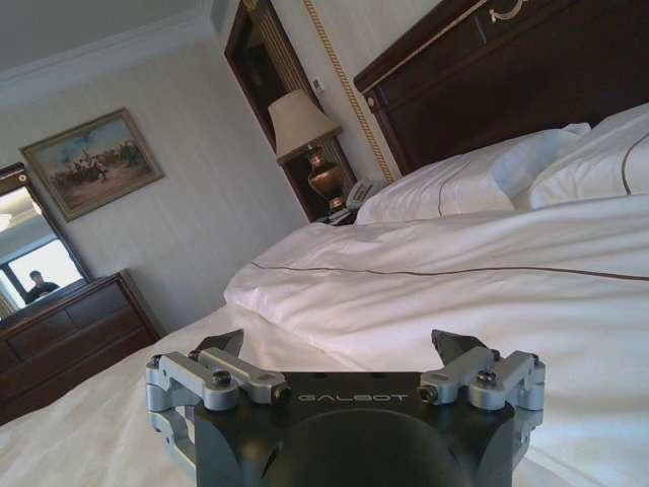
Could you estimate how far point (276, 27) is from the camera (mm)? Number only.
2383
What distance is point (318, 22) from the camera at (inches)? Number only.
80
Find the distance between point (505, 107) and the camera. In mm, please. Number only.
1327
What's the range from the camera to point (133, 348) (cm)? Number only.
273
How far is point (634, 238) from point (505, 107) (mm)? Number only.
1111
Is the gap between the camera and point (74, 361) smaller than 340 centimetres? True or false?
True
